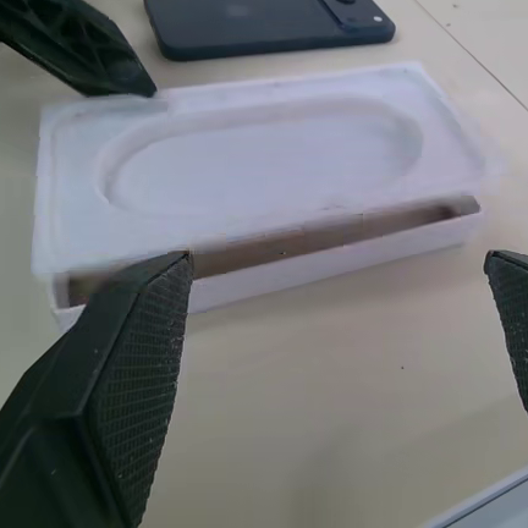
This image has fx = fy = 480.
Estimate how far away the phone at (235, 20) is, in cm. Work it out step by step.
Physical span ~ 16.0 cm
Edge pixels: (152, 26), (380, 11)
Span in the image = sqrt((380 - 152)**2 + (26 - 11)**2) = 228 px
Depth = focal length * physical span / span in the image = 480 * 16.0 / 228 = 33.7 cm
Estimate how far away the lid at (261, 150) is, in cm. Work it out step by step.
Physical span ~ 17.6 cm
Edge pixels: (37, 194), (452, 113)
Span in the image = sqrt((452 - 37)**2 + (194 - 113)**2) = 423 px
Depth = focal length * physical span / span in the image = 480 * 17.6 / 423 = 20.0 cm
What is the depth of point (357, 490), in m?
0.147
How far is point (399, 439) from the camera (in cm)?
15.9
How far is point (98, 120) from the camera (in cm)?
19.4
